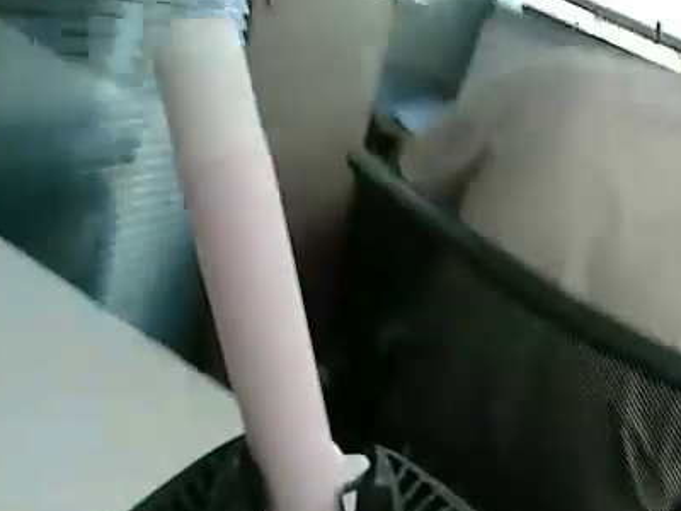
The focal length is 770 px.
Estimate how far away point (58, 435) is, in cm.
53.3
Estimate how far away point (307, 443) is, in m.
0.13
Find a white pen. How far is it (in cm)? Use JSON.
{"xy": [240, 244], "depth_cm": 12.1}
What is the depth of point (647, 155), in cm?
71.8
